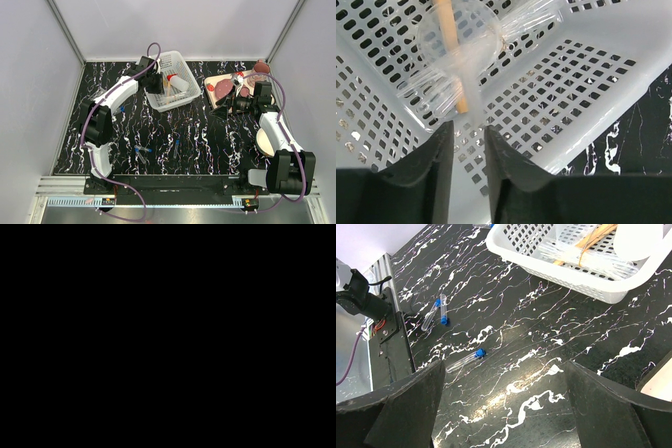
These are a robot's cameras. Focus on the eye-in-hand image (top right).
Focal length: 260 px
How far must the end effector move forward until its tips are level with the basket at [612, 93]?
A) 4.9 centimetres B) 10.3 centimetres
A)
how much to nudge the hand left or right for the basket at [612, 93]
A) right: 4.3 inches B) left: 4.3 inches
A)
